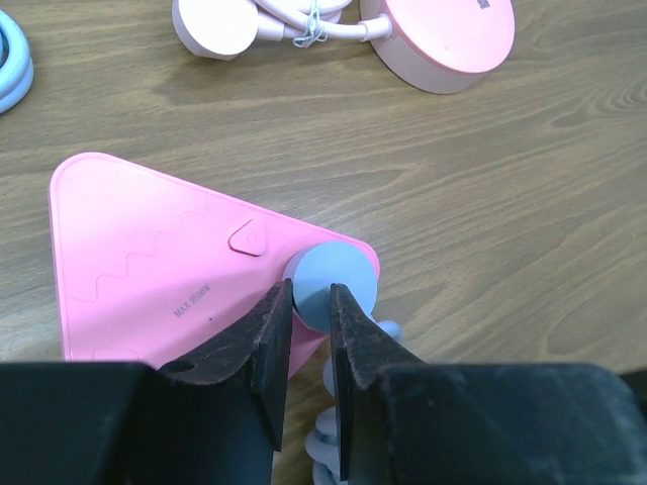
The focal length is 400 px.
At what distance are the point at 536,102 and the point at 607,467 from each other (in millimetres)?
266

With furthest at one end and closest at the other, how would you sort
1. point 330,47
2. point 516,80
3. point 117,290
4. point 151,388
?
point 516,80 → point 330,47 → point 117,290 → point 151,388

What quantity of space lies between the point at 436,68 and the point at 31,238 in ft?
0.631

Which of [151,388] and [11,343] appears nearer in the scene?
[151,388]

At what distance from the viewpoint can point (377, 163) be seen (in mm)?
201

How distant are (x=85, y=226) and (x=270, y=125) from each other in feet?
0.314

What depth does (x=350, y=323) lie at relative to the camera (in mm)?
101

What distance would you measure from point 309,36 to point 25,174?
0.432ft

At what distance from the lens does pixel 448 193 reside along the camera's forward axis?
21.3cm

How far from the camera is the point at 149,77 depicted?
167 mm

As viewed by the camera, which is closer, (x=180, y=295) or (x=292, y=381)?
(x=292, y=381)

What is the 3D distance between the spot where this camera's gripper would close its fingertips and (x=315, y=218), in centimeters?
4.7

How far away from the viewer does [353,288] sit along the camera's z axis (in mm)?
145

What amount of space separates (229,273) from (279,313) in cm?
3.5

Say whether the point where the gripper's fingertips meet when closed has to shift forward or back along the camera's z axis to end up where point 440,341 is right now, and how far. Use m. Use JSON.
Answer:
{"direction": "forward", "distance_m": 0.051}

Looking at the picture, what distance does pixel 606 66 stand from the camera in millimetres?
275

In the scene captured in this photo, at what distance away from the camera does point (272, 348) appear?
8.6 cm

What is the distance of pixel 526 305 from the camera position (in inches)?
8.76

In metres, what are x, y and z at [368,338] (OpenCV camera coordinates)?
(0.010, 0.021, 0.091)

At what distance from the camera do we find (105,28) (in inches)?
6.42

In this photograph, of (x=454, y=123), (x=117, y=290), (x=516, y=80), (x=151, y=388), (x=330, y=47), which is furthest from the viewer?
(x=516, y=80)

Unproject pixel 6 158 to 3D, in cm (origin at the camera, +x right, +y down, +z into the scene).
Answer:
(-11.9, -3.3, 14.5)

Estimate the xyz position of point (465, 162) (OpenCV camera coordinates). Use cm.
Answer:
(7.8, -4.8, 22.0)

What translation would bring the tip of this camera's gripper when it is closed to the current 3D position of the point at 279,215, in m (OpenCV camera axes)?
(-0.012, -0.029, 0.001)

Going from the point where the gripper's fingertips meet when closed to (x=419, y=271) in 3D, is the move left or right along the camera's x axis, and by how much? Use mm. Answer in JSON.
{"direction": "right", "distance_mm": 53}

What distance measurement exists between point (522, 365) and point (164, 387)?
0.030m

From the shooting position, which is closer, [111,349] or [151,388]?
[151,388]
